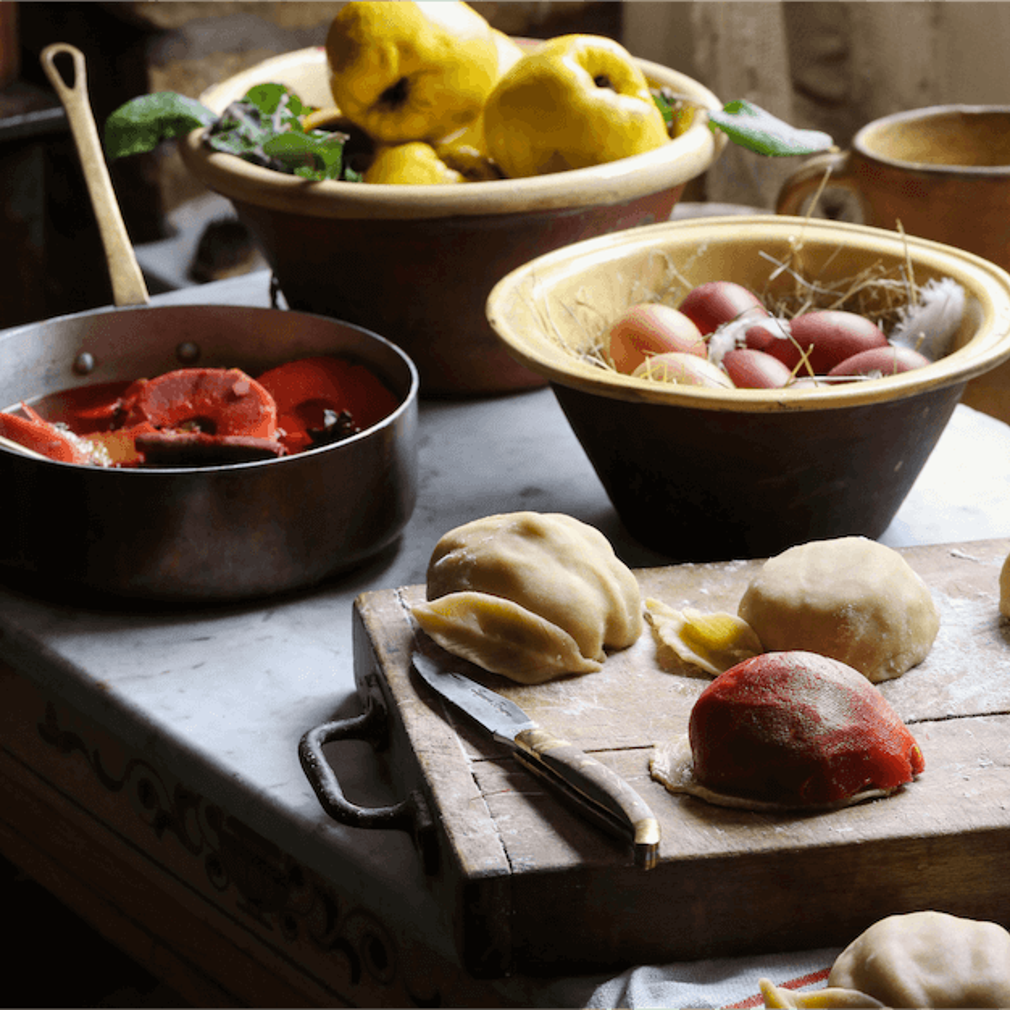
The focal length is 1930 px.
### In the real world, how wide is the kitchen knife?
0.017 meters

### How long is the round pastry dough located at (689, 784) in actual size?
0.103 meters

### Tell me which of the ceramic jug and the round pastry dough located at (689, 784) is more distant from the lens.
the ceramic jug

